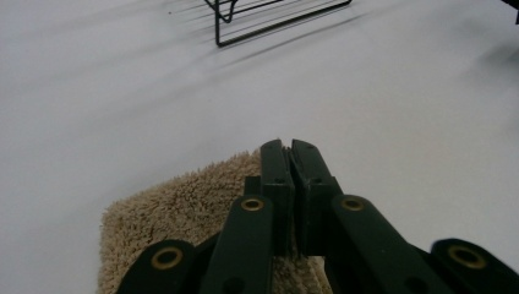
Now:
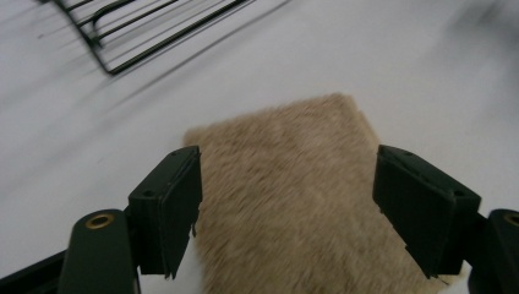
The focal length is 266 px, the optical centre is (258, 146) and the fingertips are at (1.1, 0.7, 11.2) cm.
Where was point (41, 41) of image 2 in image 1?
[170, 16]
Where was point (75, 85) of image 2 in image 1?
[193, 48]
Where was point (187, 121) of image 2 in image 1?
[272, 90]
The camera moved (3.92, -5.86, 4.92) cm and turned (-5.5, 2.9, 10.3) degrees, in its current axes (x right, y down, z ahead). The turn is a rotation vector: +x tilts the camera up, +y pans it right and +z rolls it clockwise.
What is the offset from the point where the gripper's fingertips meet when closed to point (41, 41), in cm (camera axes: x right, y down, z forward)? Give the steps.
Match in image 1: (170, 16)
Lens distortion: small
Corrected for the turn = (170, 16) rotated by (5.5, -2.9, -10.3) degrees = (124, 1)
Disparity in x = 124 - 41 = 83 px
Pixels from centre = 124 - 258 = -134 px
Depth = (focal length · move right - pixels from centre · move ahead) / disparity = (266 · 3.92 - (-134) · 4.92) / 83 = (1042.72 - (-659.28)) / 83 = 1702 / 83 = 20.5 cm
Right of the camera ≈ -17.0 cm
Down from the camera ≈ -8.2 cm
From the fingertips = (right, down, depth) - fingertips = (-17.0, -8.2, 20.5) - (1.1, 0.7, 11.2) = (-18.1, -8.9, 9.3) cm
Between the fingers? no
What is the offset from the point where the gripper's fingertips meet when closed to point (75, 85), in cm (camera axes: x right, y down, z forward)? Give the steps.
Match in image 1: (193, 48)
Lens distortion: small
Corrected for the turn = (193, 48) rotated by (5.5, -2.9, -10.3) degrees = (156, 32)
Disparity in x = 156 - 75 = 81 px
Pixels from centre = 156 - 258 = -102 px
Depth = (focal length · move right - pixels from centre · move ahead) / disparity = (266 · 3.92 - (-102) · 4.92) / 81 = (1042.72 - (-501.84)) / 81 = 1544.56 / 81 = 19.1 cm
Right of the camera ≈ -13.4 cm
Down from the camera ≈ -4.4 cm
From the fingertips = (right, down, depth) - fingertips = (-13.4, -4.4, 19.1) - (1.1, 0.7, 11.2) = (-14.5, -5.1, 7.9) cm
Between the fingers? no
